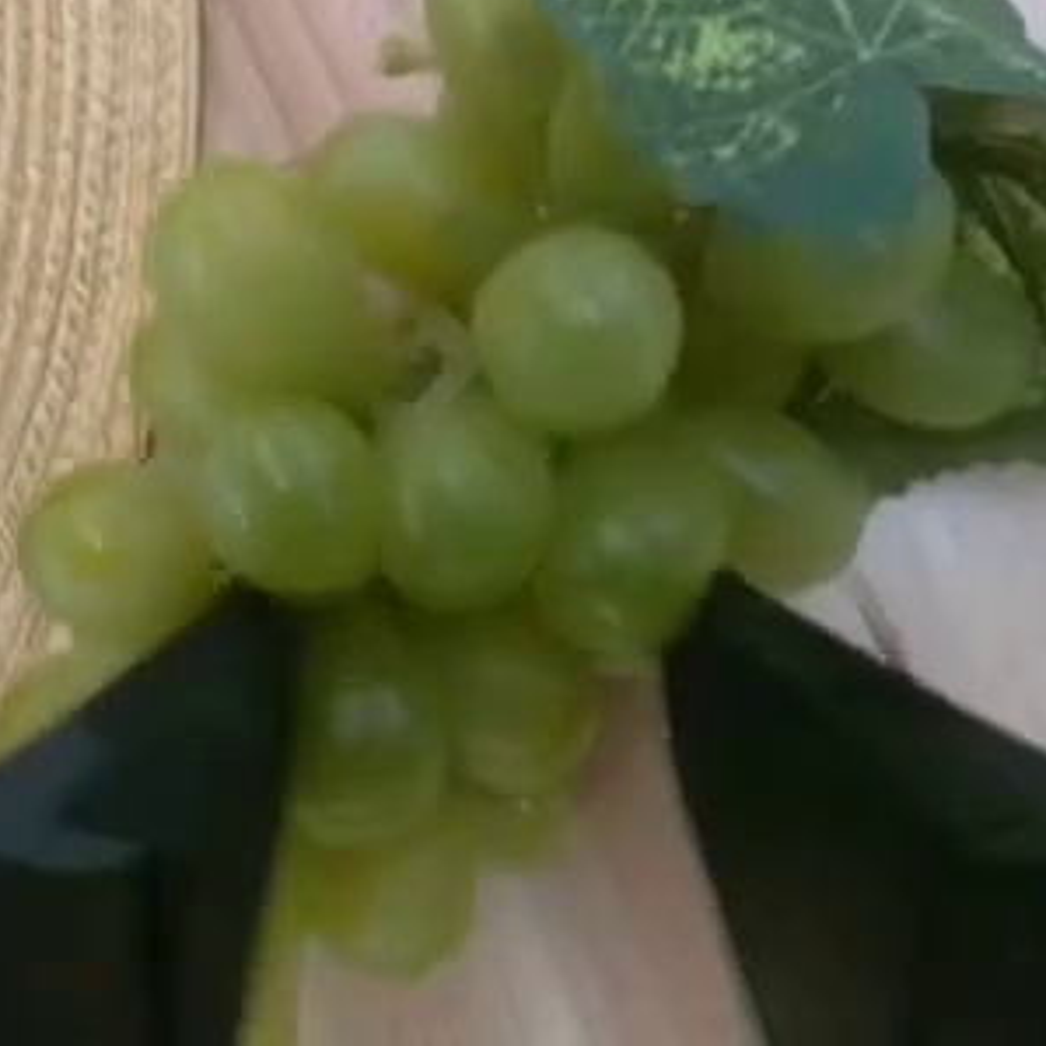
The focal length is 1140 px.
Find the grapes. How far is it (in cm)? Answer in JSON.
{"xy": [529, 453], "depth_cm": 9.7}
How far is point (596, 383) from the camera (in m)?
0.092
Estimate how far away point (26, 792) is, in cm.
6.4
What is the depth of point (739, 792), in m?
0.087
